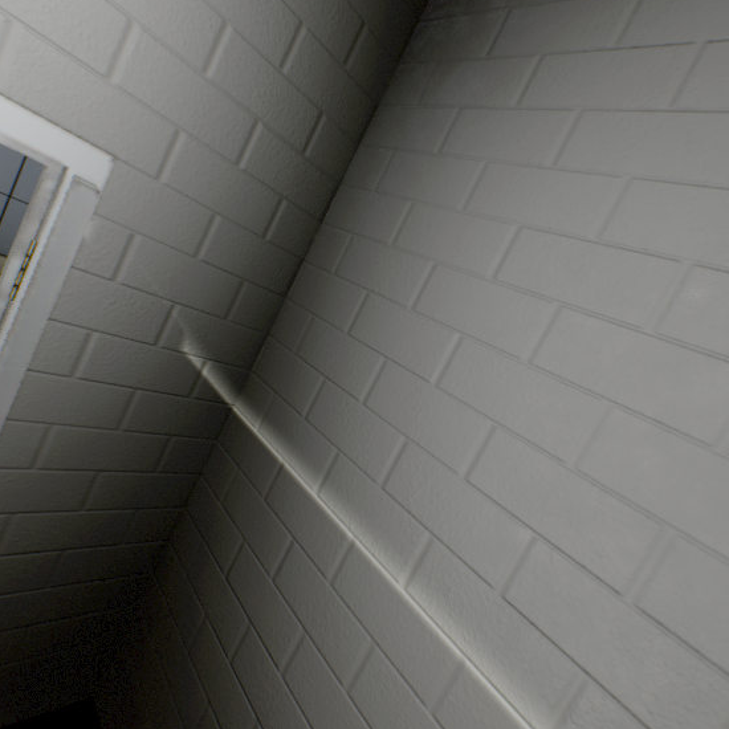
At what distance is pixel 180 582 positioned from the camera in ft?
5.71

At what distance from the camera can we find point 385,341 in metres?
1.35

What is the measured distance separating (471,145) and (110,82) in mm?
1024

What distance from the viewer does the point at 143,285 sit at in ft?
4.41

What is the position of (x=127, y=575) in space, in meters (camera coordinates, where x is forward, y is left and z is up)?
(1.79, 0.99, -0.88)

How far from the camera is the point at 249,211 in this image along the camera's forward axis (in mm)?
1468

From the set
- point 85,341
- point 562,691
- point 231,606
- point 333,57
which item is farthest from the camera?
point 231,606

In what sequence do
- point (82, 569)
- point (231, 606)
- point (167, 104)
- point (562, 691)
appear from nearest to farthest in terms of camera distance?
1. point (562, 691)
2. point (167, 104)
3. point (231, 606)
4. point (82, 569)

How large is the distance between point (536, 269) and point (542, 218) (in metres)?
0.14

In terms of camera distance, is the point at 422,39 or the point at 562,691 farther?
the point at 422,39

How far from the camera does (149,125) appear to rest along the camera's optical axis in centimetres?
117

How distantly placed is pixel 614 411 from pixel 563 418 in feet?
0.33

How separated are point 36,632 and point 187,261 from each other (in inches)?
60.1

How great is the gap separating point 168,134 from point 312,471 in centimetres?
112

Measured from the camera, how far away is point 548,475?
97 cm

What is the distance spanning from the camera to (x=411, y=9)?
154 cm

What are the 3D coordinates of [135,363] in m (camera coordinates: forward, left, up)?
(1.43, 0.78, 0.00)

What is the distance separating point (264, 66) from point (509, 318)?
1088 millimetres

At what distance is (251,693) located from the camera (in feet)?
4.53

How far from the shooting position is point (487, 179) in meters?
1.24

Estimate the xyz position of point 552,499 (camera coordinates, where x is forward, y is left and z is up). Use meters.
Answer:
(0.96, -0.42, -0.30)

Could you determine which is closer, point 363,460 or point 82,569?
point 363,460

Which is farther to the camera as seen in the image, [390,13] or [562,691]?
[390,13]
